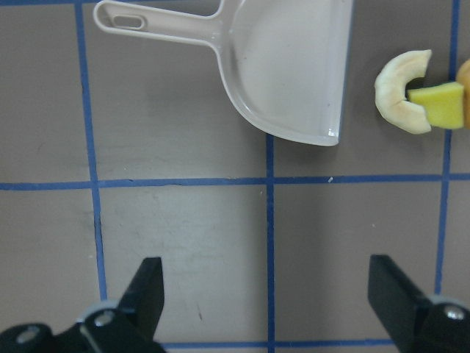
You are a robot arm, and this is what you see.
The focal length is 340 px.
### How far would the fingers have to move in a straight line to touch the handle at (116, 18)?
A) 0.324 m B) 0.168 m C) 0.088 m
A

